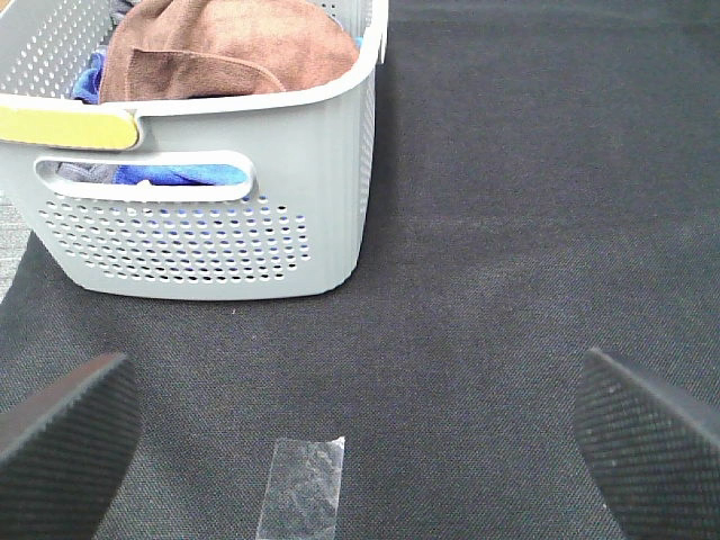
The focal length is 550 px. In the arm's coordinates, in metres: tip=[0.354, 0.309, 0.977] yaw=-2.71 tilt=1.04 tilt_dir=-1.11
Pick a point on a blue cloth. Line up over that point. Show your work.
Blue cloth: at (186, 173)
Going straight down, the gripper lands: below the image
Gap right in the image ≈ -0.121 m
Gap up in the image ≈ 0.227 m
Image right, in the arm's axes = (cos(yaw), sin(yaw)) = (cos(-2.71), sin(-2.71)) = (-0.908, -0.418)
Image up, in the arm's axes = (-sin(yaw), cos(yaw)) = (0.418, -0.908)
Move = gap right × image right + gap up × image up = -0.121 × (-0.908, -0.418) + 0.227 × (0.418, -0.908) = (0.205, -0.156) m
Goal = tip + move = (0.354, 0.309) + (0.205, -0.156) = (0.559, 0.153) m
Distance to move = √(0.205² + (-0.156)²) = 0.258 m
Lined up to begin with (within 0.02 m)? 0.258 ≥ 0.02, so no
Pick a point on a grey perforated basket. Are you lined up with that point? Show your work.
Grey perforated basket: at (225, 243)
Going straight down, the gripper lands: below the image
Gap right in the image ≈ -0.088 m
Gap up in the image ≈ 0.174 m
Image right, in the arm's axes = (cos(yaw), sin(yaw)) = (cos(-2.71), sin(-2.71)) = (-0.908, -0.418)
Image up, in the arm's axes = (-sin(yaw), cos(yaw)) = (0.418, -0.908)
Move = gap right × image right + gap up × image up = -0.088 × (-0.908, -0.418) + 0.174 × (0.418, -0.908) = (0.153, -0.121) m
Goal = tip + move = (0.354, 0.309) + (0.153, -0.121) = (0.507, 0.188) m
Distance to move = √(0.153² + (-0.121)²) = 0.195 m
Lined up (within 0.02 m)? 0.195 ≥ 0.02, so no
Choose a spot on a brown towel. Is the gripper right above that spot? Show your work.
Brown towel: at (219, 45)
Going straight down, the gripper lands: below the image
Gap right in the image ≈ -0.116 m
Gap up in the image ≈ 0.366 m
Image right, in the arm's axes = (cos(yaw), sin(yaw)) = (cos(-2.71), sin(-2.71)) = (-0.908, -0.418)
Image up, in the arm's axes = (-sin(yaw), cos(yaw)) = (0.418, -0.908)
Move = gap right × image right + gap up × image up = -0.116 × (-0.908, -0.418) + 0.366 × (0.418, -0.908) = (0.258, -0.284) m
Goal = tip + move = (0.354, 0.309) + (0.258, -0.284) = (0.612, 0.025) m
Distance to move = √(0.258² + (-0.284)²) = 0.384 m
Lined up (within 0.02 m)? 0.384 ≥ 0.02, so no
